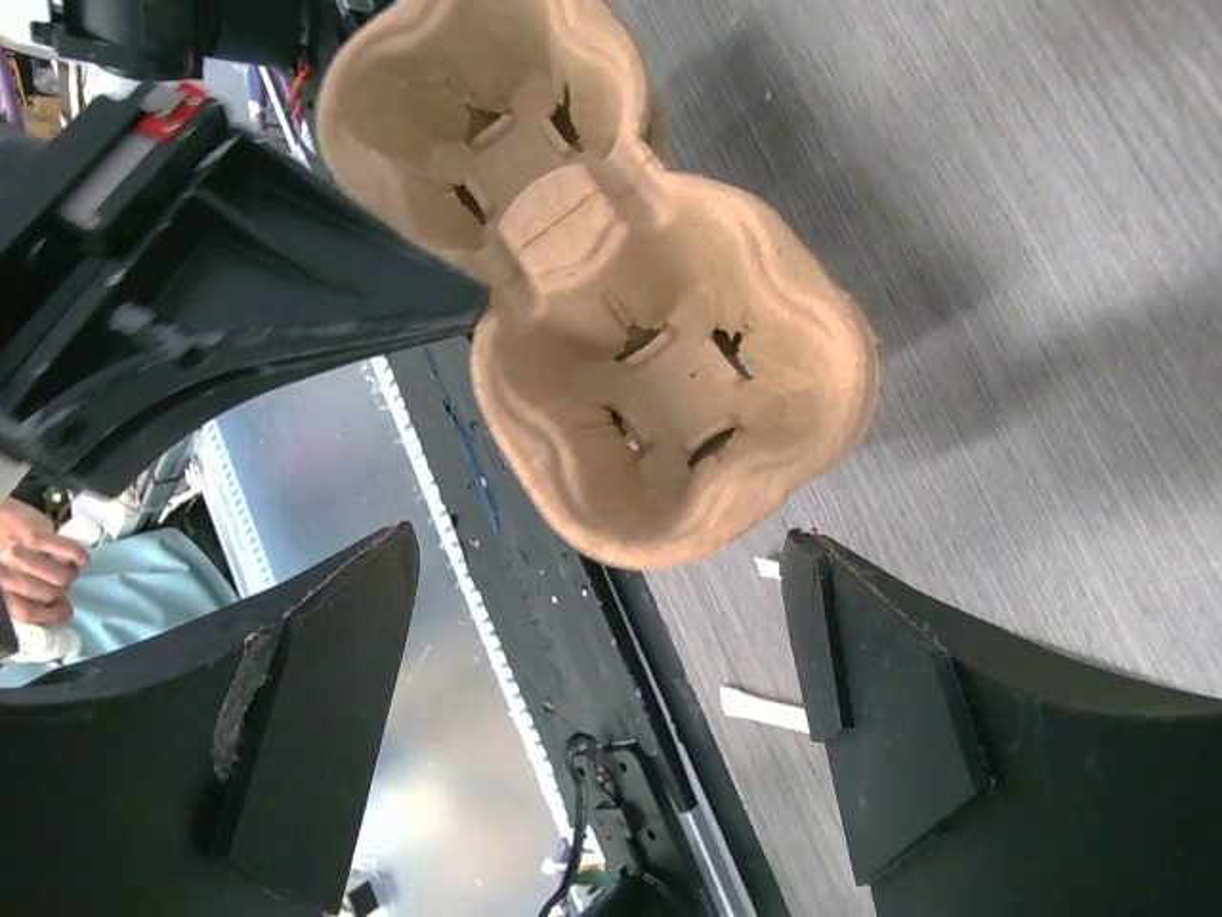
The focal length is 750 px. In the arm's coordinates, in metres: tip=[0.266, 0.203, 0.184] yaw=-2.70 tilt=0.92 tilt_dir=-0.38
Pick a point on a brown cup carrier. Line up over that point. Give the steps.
Brown cup carrier: pixel (673, 363)
Spot straight below the gripper: (780, 476)
Offset right in the picture ≈ -0.055 m
Offset up in the picture ≈ 0.023 m
Picture right, in the arm's axes = (cos(yaw), sin(yaw)) = (cos(-2.70), sin(-2.70)) = (-0.904, -0.427)
Picture up, in the arm's axes = (-sin(yaw), cos(yaw)) = (0.427, -0.904)
Move = offset right × picture right + offset up × picture up = -0.055 × (-0.904, -0.427) + 0.023 × (0.427, -0.904) = (0.060, 0.003) m
Goal = tip + move = (0.266, 0.203) + (0.060, 0.003) = (0.326, 0.206) m
Distance to move = √(0.060² + 0.003²) = 0.060 m
Already lined up (within 0.02 m)? 0.060 ≥ 0.02, so no
